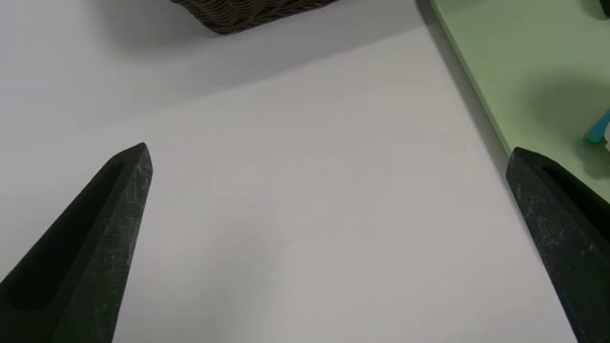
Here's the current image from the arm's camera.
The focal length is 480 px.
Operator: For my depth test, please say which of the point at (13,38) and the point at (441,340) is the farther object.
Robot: The point at (13,38)
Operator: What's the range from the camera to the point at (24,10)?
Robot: 41.9 cm
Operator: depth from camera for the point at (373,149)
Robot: 33.4 cm
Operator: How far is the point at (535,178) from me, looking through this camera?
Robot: 11.1 cm
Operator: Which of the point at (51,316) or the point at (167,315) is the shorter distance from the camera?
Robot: The point at (51,316)
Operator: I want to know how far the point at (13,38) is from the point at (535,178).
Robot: 44.1 cm
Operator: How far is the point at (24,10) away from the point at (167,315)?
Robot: 30.8 cm
